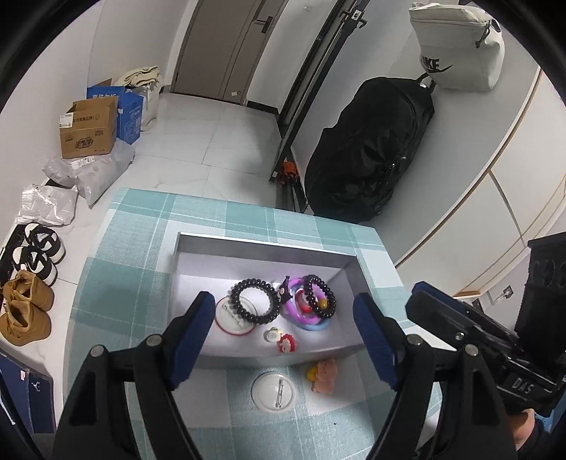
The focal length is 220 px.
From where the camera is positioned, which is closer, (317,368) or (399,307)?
(317,368)

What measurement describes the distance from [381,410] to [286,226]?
10.98 inches

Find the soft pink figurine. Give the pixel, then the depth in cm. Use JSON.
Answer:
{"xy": [324, 380], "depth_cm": 16.7}

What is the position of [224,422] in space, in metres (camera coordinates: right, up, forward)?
(-0.048, -0.148, 0.127)

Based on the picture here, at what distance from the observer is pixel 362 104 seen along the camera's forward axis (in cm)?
44.5

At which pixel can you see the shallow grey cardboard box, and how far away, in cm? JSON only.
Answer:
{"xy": [267, 247], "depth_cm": 19.6}

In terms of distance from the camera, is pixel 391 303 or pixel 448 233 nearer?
pixel 391 303

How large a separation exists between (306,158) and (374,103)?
0.74 metres

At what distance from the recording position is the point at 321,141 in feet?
2.04

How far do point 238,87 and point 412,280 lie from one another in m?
2.33

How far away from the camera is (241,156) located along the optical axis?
1.26 m

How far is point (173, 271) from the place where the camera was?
0.469 ft

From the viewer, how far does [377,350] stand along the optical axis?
76mm

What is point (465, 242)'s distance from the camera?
19.09 inches

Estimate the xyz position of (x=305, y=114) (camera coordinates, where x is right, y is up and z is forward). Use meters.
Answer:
(0.101, 0.579, 0.871)

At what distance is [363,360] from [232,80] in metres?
2.48

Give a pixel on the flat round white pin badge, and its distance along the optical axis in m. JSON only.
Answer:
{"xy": [274, 392], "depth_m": 0.159}

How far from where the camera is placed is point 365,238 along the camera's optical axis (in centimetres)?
37.5

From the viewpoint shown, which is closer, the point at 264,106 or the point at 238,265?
the point at 238,265

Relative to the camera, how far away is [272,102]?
6.725ft
